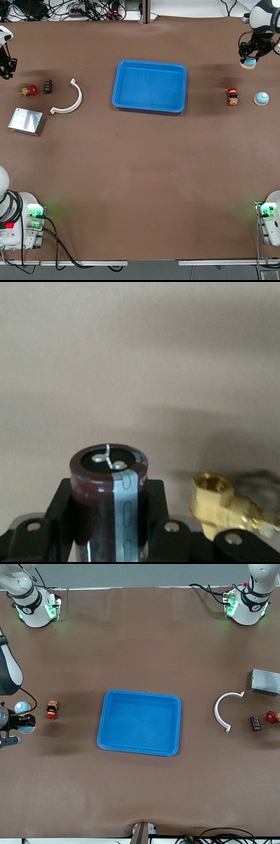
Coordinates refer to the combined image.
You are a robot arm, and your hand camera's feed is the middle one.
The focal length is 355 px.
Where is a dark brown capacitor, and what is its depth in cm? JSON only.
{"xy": [110, 520], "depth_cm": 12.9}
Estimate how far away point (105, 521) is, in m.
0.129
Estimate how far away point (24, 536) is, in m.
0.113
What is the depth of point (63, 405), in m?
0.244
